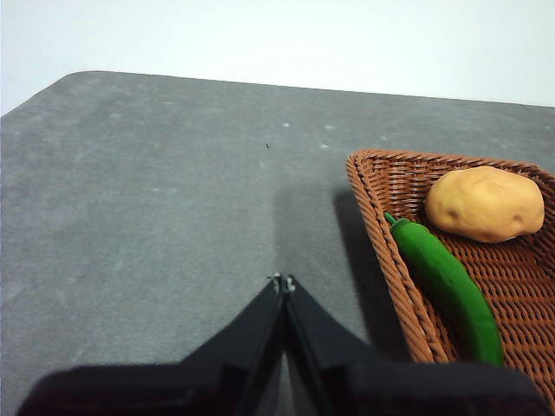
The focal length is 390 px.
Prompt: Estimate, in the real 3D scene, the distance from the spot at (301, 325) to the spot at (286, 230).
Response: approximately 26 cm

Prompt: Estimate, in the real 3D scene, the distance from the spot at (424, 312) to the spot at (188, 307).
Response: approximately 15 cm

Prompt: Estimate, in the real 3D scene, the distance from the spot at (279, 346) to the spot at (52, 54).
Response: approximately 76 cm

Prompt: Need depth of the spot at (188, 307) from the camera.
Response: approximately 27 cm

